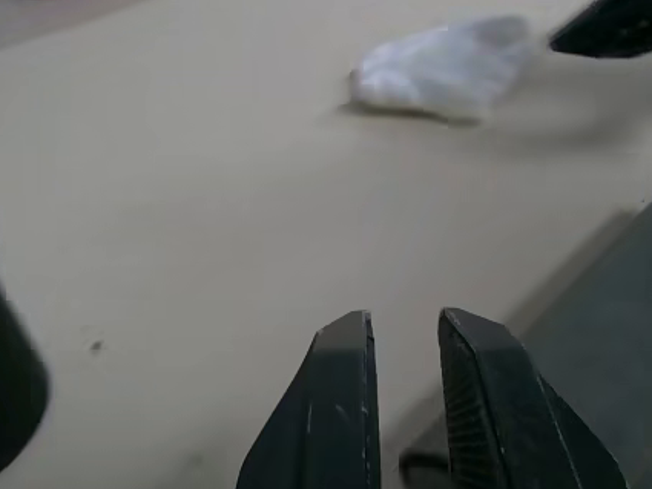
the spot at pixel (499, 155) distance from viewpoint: 257 millimeters
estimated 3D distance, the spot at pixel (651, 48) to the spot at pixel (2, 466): 271 millimeters
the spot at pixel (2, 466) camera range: 171 millimeters
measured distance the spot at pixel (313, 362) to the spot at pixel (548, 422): 29 millimeters
